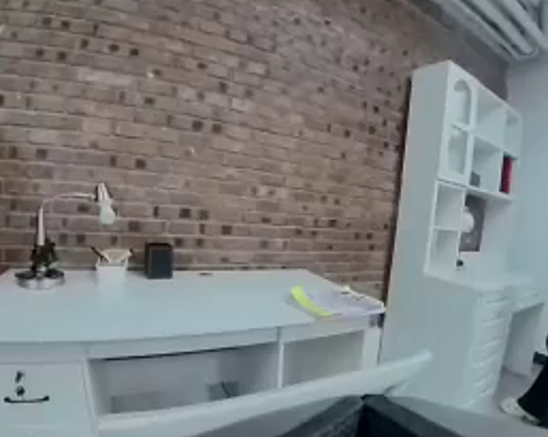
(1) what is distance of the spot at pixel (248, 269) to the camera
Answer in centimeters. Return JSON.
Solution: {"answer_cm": 145.4}
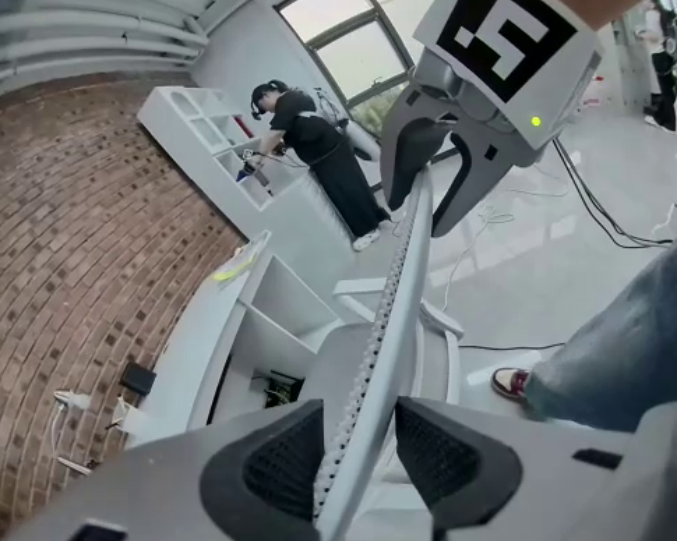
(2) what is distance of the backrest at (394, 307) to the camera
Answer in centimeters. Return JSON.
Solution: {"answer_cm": 10.9}
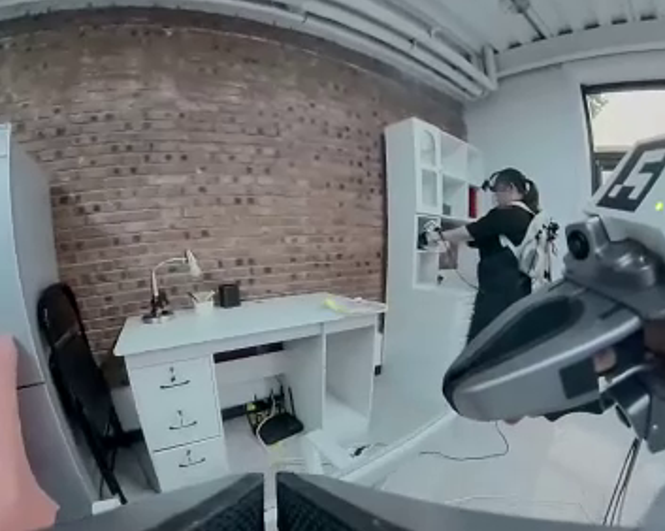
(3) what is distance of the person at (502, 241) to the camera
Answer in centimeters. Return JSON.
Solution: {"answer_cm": 148.8}
